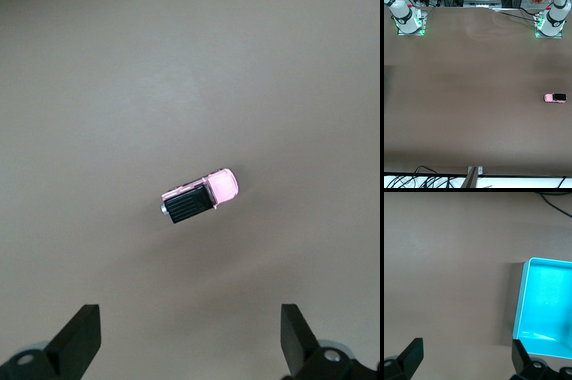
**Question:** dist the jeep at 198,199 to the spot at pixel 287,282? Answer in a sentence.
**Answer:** A string stretched from the jeep at 198,199 to the spot at pixel 287,282 would measure 9.8 inches.

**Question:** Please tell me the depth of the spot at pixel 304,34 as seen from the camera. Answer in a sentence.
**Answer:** The spot at pixel 304,34 is at a depth of 19.1 inches.

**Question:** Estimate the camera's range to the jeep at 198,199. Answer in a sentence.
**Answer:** The jeep at 198,199 lies at roughly 19.5 inches from the camera.

